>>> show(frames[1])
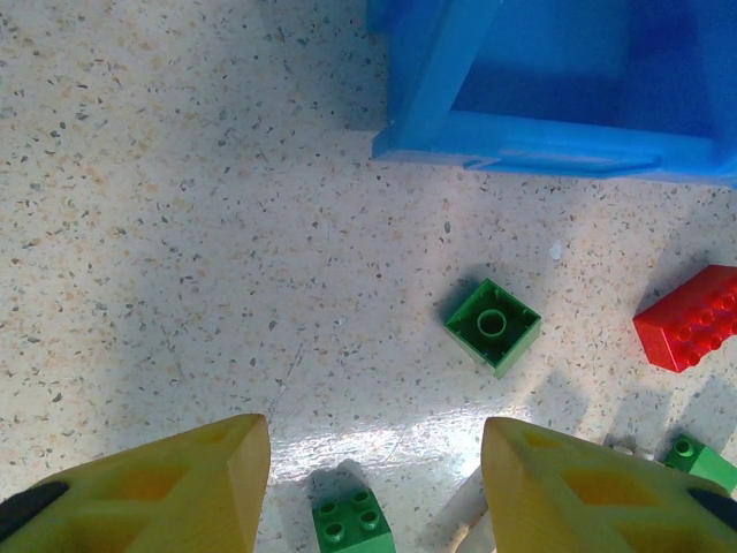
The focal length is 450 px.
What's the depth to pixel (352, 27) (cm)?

19.7

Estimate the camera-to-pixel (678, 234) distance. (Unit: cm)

25.4

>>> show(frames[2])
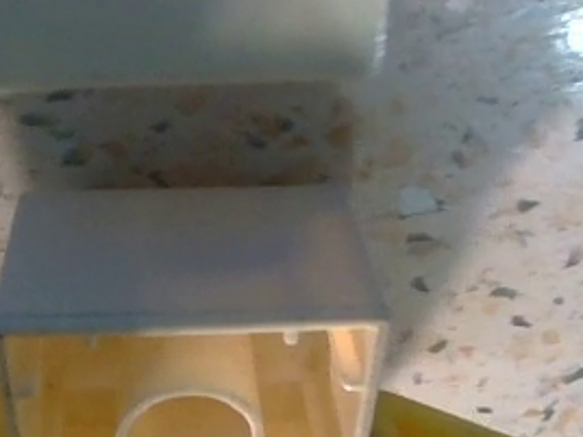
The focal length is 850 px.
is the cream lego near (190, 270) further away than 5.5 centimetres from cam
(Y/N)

Y

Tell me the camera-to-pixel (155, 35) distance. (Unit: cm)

6.1

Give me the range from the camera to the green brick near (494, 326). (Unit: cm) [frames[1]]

21.1

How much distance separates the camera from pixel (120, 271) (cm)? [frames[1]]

18.4

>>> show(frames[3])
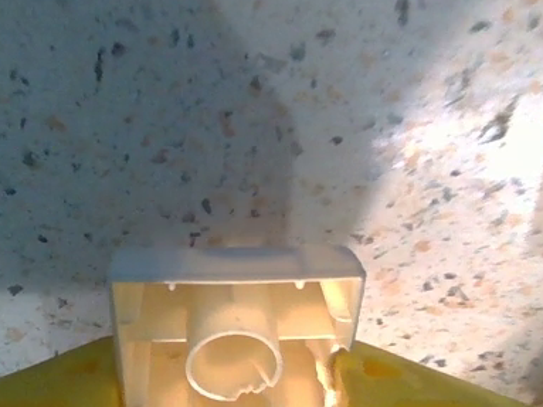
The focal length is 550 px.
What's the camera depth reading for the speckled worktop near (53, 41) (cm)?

8.2

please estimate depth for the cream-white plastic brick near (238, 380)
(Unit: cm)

8.6

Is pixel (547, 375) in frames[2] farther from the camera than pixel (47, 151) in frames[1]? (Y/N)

N

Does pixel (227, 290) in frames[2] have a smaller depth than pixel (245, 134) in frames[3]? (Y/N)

Y

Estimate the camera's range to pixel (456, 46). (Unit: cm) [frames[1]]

11.7

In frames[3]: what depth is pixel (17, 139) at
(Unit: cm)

8.9

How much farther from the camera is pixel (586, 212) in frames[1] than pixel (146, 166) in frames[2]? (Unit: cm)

15.2

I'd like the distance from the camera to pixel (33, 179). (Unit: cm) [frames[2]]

8.4

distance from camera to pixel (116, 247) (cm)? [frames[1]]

18.3

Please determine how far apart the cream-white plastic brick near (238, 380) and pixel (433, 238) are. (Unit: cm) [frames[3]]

4.6

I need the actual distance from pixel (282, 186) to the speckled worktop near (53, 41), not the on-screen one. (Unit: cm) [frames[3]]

4.5

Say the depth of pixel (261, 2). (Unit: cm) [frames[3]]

8.2

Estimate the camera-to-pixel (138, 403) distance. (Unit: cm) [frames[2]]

7.2

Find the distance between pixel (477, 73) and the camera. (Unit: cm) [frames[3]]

9.1

